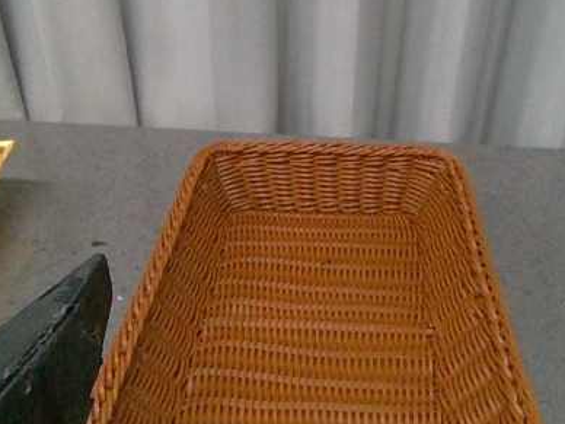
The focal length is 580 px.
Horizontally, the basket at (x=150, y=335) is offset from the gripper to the left.
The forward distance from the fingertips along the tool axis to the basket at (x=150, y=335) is 18.0 centimeters.
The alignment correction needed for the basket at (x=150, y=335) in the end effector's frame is 9.8 centimeters to the left and 22.3 centimeters down.
